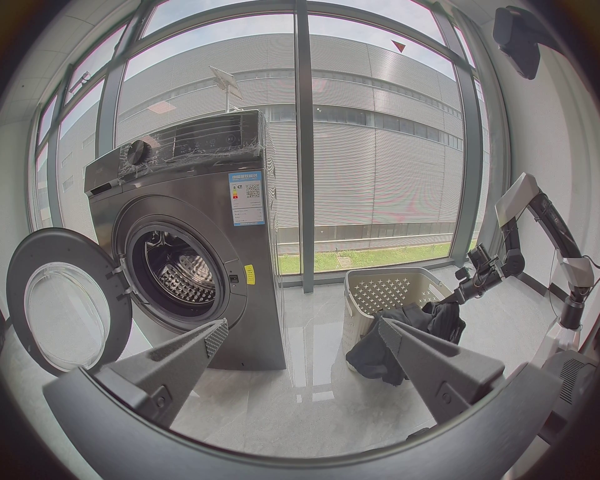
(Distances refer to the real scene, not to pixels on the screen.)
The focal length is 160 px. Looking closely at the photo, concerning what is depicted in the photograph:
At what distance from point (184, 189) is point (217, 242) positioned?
137 millimetres

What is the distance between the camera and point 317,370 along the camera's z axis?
55.0cm

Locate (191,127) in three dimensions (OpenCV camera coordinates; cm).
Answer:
(-22.3, -23.2, 25.4)

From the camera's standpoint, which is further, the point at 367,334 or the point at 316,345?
the point at 316,345

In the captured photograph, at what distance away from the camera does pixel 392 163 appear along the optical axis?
937mm

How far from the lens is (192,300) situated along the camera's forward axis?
0.50 meters

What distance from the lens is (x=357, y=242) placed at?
1121mm

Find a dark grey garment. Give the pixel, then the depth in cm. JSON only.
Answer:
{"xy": [379, 354], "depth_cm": 34.6}

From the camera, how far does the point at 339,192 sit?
985 millimetres

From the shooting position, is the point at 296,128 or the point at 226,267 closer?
the point at 226,267

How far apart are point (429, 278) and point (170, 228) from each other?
88.4cm

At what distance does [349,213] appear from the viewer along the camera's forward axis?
1.04 m

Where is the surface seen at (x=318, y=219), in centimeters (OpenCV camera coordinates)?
(12.2, -13.0, 103.6)

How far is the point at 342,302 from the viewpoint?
3.080 feet

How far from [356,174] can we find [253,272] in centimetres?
89.1

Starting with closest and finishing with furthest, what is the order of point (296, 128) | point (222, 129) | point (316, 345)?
point (222, 129) < point (316, 345) < point (296, 128)

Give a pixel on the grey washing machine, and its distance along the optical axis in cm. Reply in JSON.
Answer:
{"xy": [206, 237], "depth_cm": 34.5}

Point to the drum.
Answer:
[177, 268]

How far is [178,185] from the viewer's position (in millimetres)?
288

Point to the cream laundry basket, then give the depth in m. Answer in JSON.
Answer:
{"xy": [381, 291], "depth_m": 0.643}

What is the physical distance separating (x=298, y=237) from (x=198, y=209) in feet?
2.45
